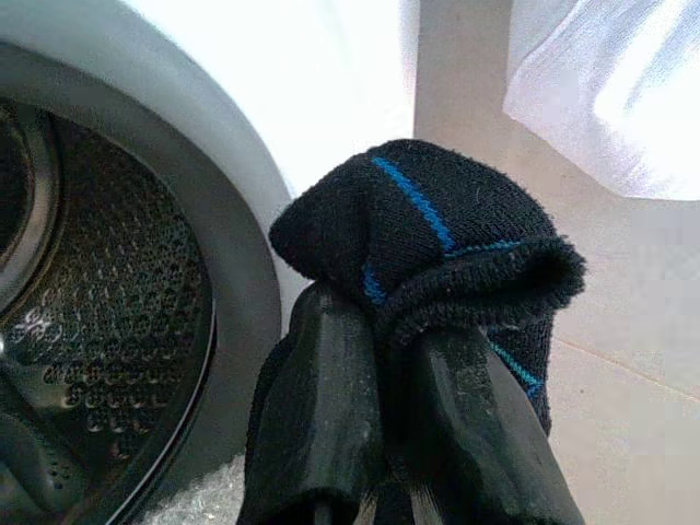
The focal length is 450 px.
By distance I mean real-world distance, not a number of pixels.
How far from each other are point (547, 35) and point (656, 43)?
0.04 metres

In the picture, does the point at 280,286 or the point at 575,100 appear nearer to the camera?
the point at 575,100

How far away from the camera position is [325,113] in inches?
8.05

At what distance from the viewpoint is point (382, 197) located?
7.2 centimetres

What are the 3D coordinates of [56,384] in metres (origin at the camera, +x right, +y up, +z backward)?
(-0.351, -0.147, -0.516)

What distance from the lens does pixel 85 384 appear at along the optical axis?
0.50 m

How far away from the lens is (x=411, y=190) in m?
0.07

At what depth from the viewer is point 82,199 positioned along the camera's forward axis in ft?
1.73

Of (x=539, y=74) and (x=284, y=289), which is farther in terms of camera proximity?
(x=284, y=289)

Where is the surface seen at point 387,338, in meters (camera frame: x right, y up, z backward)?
(0.005, -0.012, -0.069)

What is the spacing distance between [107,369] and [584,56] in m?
0.53

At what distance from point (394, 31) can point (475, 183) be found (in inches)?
6.87

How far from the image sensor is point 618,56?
0.531 feet

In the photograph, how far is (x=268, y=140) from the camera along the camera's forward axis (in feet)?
0.63

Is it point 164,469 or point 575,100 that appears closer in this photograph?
point 575,100

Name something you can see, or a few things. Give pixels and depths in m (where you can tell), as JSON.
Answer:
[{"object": "black sock", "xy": [436, 240], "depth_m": 0.068}, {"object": "perforated drum", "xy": [121, 295], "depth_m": 0.506}, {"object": "round door ring", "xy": [235, 273]}]

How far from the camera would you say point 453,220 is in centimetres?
6.8

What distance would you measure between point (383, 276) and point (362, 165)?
20 mm
